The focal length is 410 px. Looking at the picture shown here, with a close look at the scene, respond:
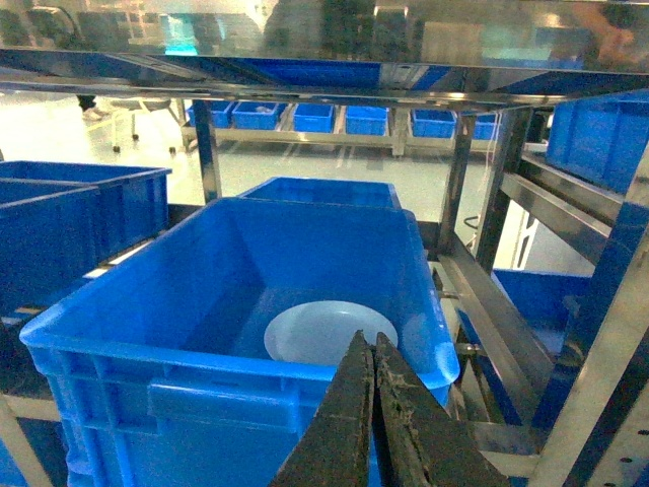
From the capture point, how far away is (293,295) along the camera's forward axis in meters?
0.725

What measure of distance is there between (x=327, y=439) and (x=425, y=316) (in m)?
0.317

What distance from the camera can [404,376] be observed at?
80 mm

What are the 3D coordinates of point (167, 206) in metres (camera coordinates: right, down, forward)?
(-0.475, -0.142, 1.190)

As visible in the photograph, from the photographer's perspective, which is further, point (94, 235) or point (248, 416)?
point (94, 235)

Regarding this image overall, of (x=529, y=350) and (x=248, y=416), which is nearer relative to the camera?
(x=248, y=416)

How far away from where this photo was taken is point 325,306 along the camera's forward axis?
0.642 metres

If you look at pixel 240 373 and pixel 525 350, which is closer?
pixel 240 373

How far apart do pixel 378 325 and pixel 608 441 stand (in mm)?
307

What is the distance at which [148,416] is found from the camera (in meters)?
0.300

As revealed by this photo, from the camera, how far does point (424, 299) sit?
0.394m

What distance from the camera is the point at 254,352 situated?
0.589m

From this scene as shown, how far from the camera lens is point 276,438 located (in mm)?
288

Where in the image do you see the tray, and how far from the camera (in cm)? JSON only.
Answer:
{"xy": [316, 327], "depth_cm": 61.8}

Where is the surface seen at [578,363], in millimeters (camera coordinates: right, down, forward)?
(229, 100, 369)

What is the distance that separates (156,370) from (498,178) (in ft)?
3.078

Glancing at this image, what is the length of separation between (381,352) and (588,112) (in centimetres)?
93.9

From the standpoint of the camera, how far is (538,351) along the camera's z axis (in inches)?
23.49
